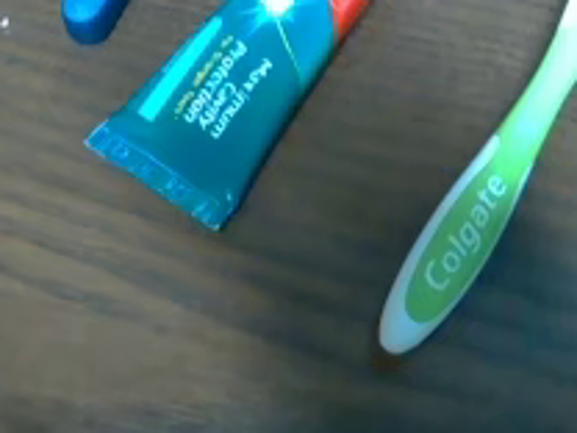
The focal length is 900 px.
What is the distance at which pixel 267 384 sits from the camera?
0.568 ft

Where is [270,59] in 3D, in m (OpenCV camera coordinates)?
(-0.004, -0.033, 0.192)

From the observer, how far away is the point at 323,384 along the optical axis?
0.174 m

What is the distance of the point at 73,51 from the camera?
0.205 m

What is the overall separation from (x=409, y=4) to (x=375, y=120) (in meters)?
0.033

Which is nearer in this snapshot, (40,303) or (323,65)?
(40,303)

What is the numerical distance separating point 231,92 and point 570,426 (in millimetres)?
93

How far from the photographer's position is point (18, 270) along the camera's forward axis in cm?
18.0

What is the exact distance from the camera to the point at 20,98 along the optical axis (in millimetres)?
198

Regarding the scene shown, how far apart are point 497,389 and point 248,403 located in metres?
0.048

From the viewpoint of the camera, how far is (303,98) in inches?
7.95

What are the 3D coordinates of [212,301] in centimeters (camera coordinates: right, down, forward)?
(-1.6, 1.7, 18.0)

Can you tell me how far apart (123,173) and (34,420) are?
0.056 meters

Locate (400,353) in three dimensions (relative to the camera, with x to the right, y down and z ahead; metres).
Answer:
(0.021, 0.027, 0.177)

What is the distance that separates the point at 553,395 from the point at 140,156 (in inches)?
3.68

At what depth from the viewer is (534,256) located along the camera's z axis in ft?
0.619

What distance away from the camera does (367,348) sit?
0.178 meters

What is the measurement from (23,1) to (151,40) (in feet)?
0.108

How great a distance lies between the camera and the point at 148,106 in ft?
0.617

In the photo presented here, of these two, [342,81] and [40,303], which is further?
[342,81]
